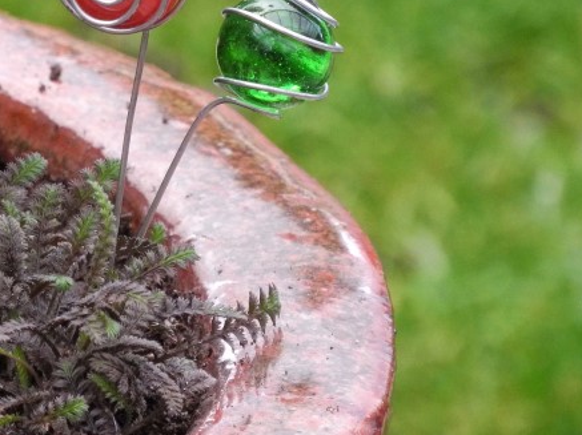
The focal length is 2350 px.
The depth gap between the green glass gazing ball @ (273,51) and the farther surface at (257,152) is 7 centimeters.
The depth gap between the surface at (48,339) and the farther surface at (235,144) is 7 centimeters.
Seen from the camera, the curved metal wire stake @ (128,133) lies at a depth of 35 centimeters.
